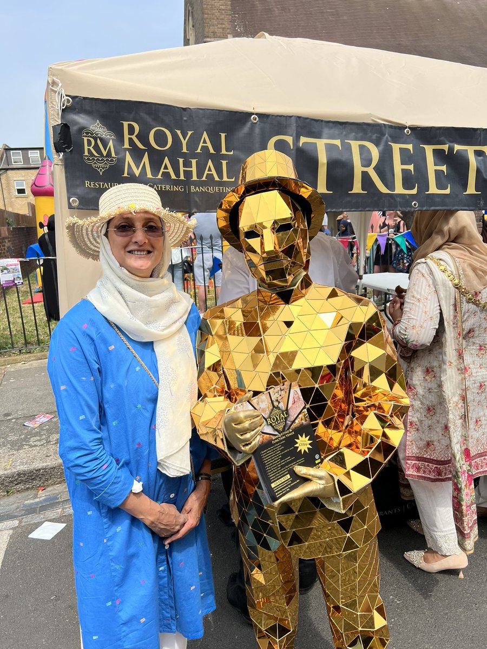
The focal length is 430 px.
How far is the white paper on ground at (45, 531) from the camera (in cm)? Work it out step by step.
Edges: (28, 536), (66, 523)
Real span ≈ 28.5 cm
Apparent span = √((66 - 28)² + (536 - 523)²) = 40 px
Distance = focal length · real span / apparent span = 430 · 28.5 / 40 = 306.4 cm
